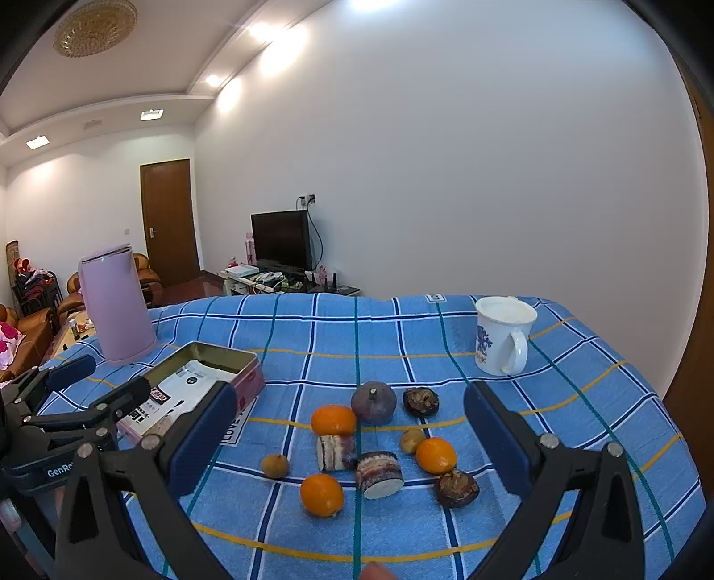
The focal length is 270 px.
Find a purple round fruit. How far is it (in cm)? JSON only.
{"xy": [374, 402], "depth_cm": 28.0}
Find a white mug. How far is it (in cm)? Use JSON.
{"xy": [504, 335], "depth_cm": 32.9}
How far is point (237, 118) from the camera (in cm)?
236.7
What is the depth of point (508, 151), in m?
0.96
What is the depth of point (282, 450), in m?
0.26
